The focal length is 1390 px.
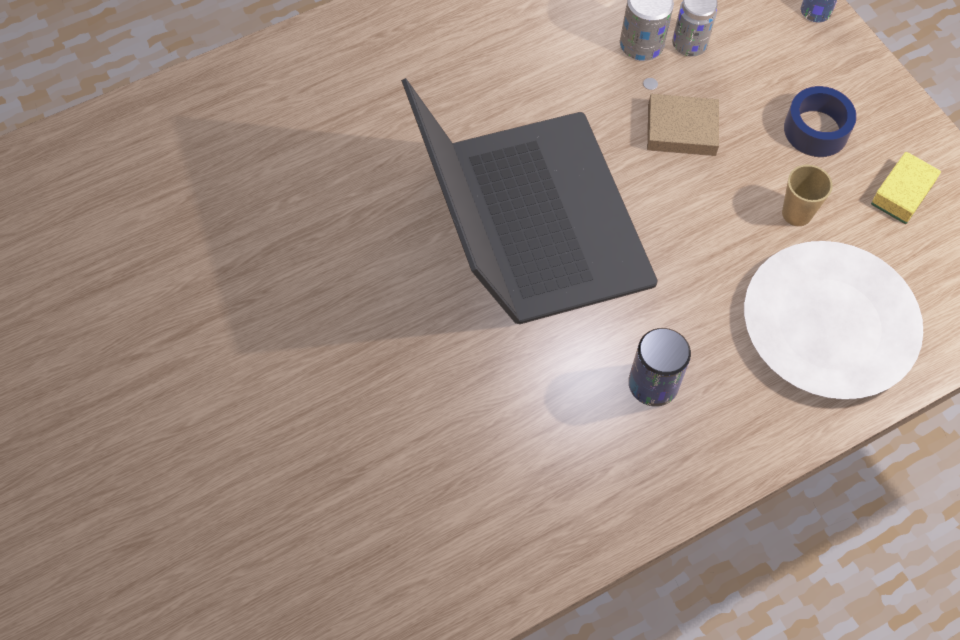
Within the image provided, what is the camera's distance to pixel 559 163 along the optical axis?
7.134 ft

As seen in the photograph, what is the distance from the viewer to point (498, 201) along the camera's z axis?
213.7cm

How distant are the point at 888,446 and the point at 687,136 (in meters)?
1.015

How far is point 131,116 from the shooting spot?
2.204 meters

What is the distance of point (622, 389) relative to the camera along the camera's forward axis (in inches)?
79.03

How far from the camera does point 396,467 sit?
1.939 m

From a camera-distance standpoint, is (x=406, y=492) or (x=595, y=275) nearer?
(x=406, y=492)

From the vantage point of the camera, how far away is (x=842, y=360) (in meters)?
2.037

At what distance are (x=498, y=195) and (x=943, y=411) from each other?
1273 mm

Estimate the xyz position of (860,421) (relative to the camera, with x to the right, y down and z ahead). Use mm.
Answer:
(546, 146, 1996)

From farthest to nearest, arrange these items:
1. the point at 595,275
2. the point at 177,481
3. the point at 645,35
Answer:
the point at 645,35 → the point at 595,275 → the point at 177,481

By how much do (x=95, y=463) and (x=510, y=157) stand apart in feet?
2.548

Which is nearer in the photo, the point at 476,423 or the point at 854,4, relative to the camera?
the point at 476,423

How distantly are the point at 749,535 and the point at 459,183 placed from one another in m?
1.105

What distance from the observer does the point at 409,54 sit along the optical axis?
228.0 centimetres

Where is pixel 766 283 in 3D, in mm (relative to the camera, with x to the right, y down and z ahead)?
(428, -55, 2081)

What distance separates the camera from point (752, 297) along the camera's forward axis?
206.3 centimetres
